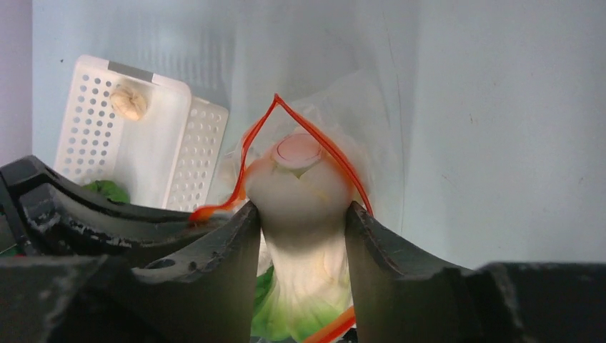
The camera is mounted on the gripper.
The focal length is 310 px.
What's the depth of the small white mushroom at pixel <129, 102> in this frame (cm)? Round it. Just the number.
43
What's the depth of the stalk at pixel <304, 204> in this frame (cm)? Round it. Just the number.
13
What's the depth of the bok choy at pixel <296, 182> in this frame (cm)? Round it. Just the number.
13
My fingers vs the small white mushroom at pixel <129, 102>: how far apart, left to right (cm)? Round it. Just the number. Use signs: + is right.
-25
